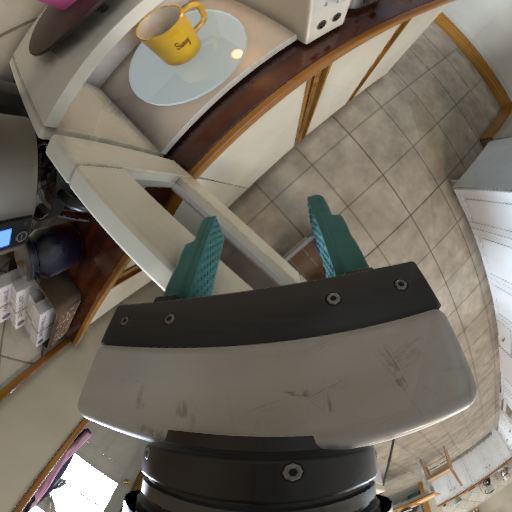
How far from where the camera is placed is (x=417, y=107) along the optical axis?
3.126 ft

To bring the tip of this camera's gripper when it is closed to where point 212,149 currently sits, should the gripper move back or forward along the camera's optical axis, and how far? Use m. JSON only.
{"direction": "forward", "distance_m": 0.204}

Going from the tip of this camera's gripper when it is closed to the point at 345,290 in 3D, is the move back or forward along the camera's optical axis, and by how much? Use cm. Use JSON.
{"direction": "back", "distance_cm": 9.1}

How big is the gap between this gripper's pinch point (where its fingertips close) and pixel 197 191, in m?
0.19

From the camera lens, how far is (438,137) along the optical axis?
3.215ft

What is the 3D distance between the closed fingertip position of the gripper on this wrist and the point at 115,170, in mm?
138

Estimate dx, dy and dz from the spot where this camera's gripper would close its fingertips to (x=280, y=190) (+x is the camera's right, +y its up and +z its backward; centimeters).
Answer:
(13.1, 33.7, -106.3)

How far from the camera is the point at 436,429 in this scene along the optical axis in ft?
5.38

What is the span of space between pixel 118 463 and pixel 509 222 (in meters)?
3.23

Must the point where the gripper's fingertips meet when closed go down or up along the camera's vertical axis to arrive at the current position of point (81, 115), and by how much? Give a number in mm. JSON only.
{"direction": "up", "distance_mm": 151}

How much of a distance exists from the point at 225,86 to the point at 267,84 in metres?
0.07

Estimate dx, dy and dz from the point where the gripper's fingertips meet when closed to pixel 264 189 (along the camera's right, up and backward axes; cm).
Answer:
(4.2, 34.5, -107.2)

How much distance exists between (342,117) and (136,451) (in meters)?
3.11

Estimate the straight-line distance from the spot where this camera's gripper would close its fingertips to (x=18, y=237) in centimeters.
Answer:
27.3

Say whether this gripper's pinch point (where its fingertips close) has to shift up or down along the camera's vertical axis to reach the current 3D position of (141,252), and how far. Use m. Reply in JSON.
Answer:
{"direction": "down", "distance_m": 0.023}

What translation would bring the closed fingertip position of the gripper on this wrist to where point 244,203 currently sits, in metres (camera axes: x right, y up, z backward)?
(-0.070, 0.271, -1.105)

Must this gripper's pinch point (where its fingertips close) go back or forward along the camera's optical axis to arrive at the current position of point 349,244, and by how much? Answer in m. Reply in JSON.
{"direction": "back", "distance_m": 0.058}

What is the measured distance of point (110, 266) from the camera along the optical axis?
44.1cm

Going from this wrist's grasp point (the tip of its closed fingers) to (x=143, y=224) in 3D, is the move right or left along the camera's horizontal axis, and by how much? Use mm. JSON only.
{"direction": "left", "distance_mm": 81}

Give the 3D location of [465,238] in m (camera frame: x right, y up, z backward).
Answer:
(1.484, 0.124, -1.113)
